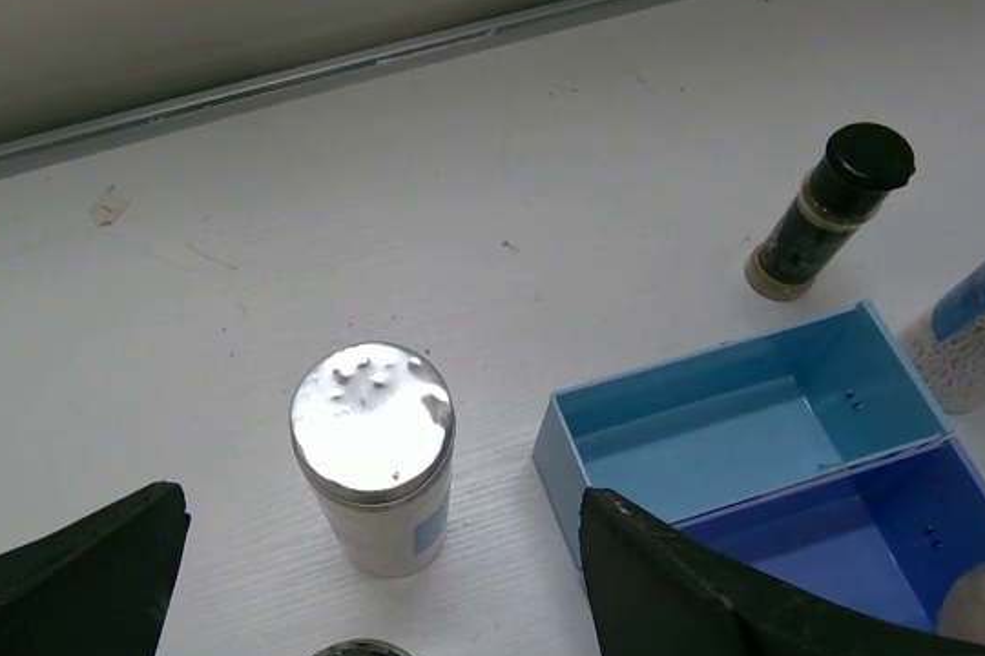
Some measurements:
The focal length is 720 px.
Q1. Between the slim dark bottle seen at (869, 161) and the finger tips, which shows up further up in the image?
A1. the slim dark bottle seen at (869, 161)

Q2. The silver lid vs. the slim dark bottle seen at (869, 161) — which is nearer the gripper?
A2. silver lid

